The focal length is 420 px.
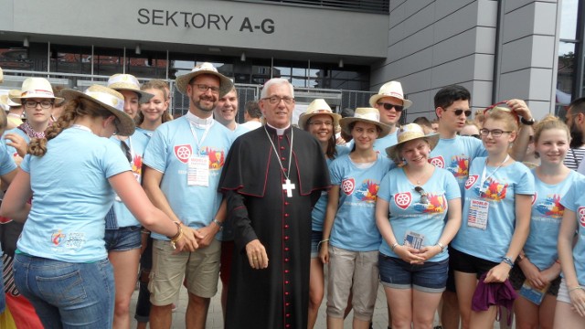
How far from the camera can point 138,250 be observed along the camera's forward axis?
304 centimetres

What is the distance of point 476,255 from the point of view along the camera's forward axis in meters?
2.95

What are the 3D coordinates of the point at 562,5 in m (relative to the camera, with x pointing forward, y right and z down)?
(8.36, 5.34, -3.13)

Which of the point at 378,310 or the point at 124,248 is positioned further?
the point at 378,310

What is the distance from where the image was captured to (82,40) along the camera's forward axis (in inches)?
539

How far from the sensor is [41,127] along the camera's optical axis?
12.3 ft

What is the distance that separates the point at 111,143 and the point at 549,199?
9.16 ft

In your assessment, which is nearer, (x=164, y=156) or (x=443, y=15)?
(x=164, y=156)

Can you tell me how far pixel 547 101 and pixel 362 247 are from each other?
7128mm

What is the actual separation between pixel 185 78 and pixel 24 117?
2.64 m

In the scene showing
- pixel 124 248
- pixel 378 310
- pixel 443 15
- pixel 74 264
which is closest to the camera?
pixel 74 264

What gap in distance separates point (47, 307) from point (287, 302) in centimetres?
152

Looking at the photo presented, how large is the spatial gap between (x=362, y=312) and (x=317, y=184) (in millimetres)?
1047

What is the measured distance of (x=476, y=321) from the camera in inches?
118

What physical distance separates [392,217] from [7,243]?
9.20ft

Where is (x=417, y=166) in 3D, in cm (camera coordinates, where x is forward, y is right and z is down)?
(309, 91, 2)

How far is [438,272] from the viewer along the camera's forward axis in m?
2.97

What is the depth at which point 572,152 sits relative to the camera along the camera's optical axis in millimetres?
3494

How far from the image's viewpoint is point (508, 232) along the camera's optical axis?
9.56ft

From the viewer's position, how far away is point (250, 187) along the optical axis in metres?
3.00

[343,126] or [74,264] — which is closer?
[74,264]

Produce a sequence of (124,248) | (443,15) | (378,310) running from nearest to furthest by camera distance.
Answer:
(124,248)
(378,310)
(443,15)

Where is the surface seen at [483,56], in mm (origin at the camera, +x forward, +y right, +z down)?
(9547, 4301, -2445)
